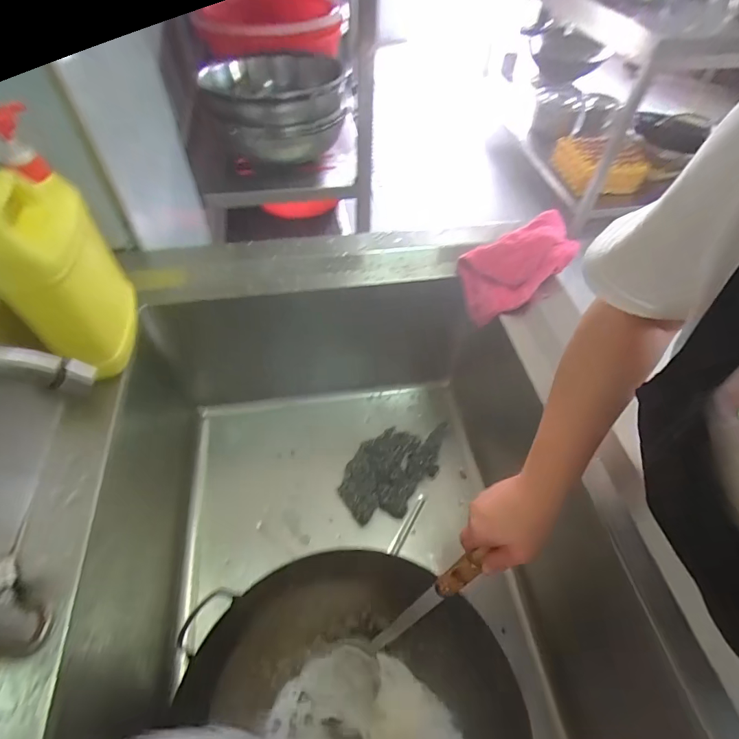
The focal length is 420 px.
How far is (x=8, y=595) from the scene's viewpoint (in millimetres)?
335

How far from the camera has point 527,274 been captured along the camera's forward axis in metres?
0.588

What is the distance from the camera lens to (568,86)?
2315mm

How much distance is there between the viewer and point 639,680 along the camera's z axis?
18.14 inches

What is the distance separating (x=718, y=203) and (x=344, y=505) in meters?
0.624

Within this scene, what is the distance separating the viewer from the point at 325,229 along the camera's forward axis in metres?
1.694

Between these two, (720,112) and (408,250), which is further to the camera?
(720,112)

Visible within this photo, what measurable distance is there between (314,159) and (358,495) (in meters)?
0.909

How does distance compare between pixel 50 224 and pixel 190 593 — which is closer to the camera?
pixel 50 224

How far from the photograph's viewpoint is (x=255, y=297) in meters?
0.608

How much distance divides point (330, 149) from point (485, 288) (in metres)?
0.757

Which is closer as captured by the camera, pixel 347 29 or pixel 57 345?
pixel 57 345

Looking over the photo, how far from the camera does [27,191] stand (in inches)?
15.43

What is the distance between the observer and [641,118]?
1990mm

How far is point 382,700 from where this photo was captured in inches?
20.41

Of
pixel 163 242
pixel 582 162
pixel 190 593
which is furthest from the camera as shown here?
pixel 582 162

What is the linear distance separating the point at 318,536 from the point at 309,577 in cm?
12.8

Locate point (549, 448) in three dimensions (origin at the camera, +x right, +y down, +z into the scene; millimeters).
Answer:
(168, 74, 397)

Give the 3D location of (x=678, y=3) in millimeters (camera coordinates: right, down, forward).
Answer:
(1198, -1417, 1643)

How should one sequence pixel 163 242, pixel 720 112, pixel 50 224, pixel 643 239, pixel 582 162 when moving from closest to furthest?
pixel 643 239 → pixel 50 224 → pixel 163 242 → pixel 582 162 → pixel 720 112

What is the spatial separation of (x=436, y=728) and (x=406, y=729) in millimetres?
37

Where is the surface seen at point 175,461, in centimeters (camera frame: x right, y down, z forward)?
(-34.9, 16.6, 76.3)

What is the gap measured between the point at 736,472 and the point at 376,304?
50.9 centimetres
